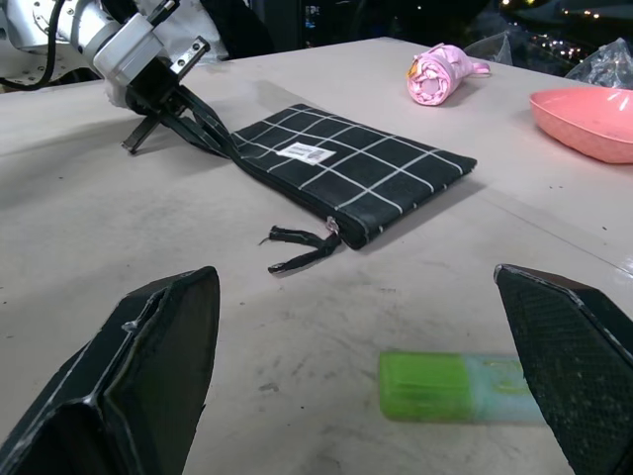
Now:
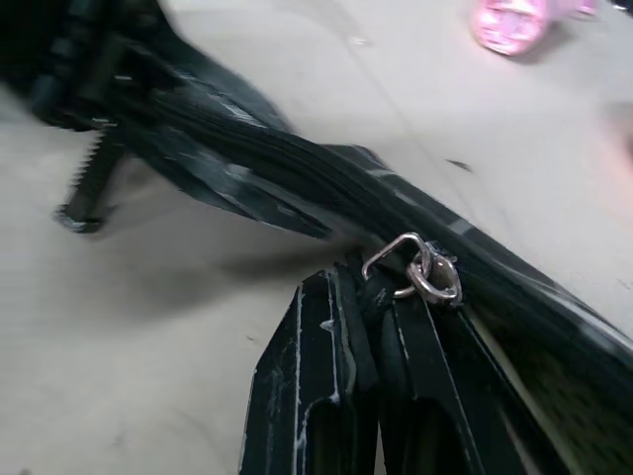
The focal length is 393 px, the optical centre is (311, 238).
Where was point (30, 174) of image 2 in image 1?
[189, 203]
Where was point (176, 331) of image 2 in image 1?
[288, 243]
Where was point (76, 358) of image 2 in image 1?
[243, 259]
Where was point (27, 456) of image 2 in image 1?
[237, 290]
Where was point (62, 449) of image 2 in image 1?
[252, 287]
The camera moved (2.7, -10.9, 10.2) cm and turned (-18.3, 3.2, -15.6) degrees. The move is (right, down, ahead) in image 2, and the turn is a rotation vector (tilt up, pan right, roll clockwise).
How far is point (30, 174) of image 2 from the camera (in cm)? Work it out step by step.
Same point in image 1: (189, 203)
Lens distortion: small
Without the rotation = (189, 203) rotated by (18.3, -3.2, 15.6) degrees = (185, 27)
Shift in x = 185 − 30 = 155 px
Pixels from centre = 185 − 311 = -126 px
Depth = (focal length × move right − pixels from centre × move ahead) / shift = (393 × 2.7 − (-126) × 10.2) / 155 = (1061.1 − (-1285.2)) / 155 = 2346.3 / 155 = 15.1 cm
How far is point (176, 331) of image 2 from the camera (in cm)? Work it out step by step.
Same point in image 1: (288, 243)
Lens distortion: small
Without the rotation = (288, 243) rotated by (18.3, -3.2, 15.6) degrees = (281, 105)
Shift in y = 105 − 331 = -226 px
Pixels from centre = 105 − 238 = -133 px
Depth = (focal length × move down − pixels from centre × move ahead) / shift = (393 × (-10.9) − (-133) × 10.2) / (-226) = (-4283.7 − (-1356.6)) / (-226) = -2927.1 / (-226) = 13.0 cm
